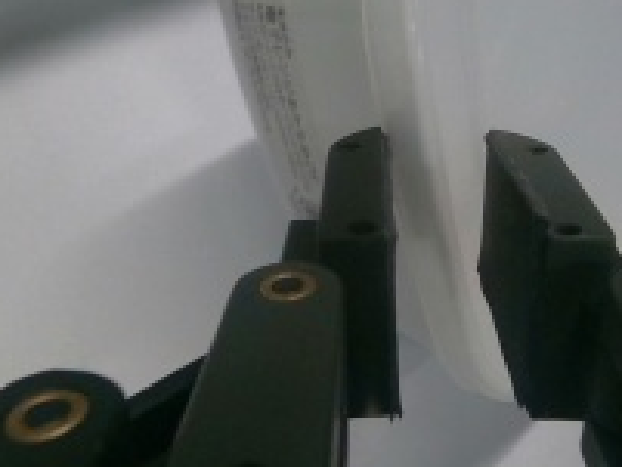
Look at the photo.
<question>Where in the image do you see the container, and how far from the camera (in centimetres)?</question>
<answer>(x=601, y=32), 14.2 centimetres</answer>
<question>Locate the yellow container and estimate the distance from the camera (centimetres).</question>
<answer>not found</answer>
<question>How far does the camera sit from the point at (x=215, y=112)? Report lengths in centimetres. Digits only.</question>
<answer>19.4</answer>
